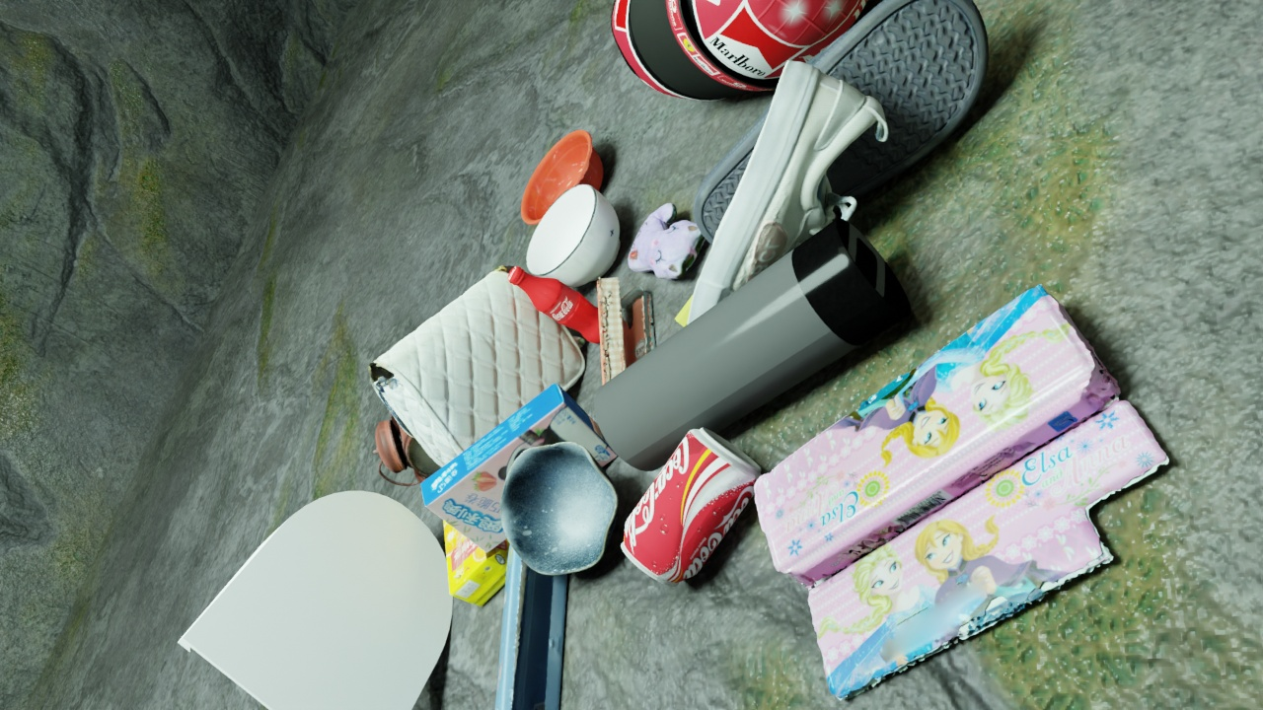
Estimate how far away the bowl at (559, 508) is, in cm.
76.2
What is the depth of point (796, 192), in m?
0.642
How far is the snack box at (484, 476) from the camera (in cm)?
79.9
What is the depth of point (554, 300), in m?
0.869
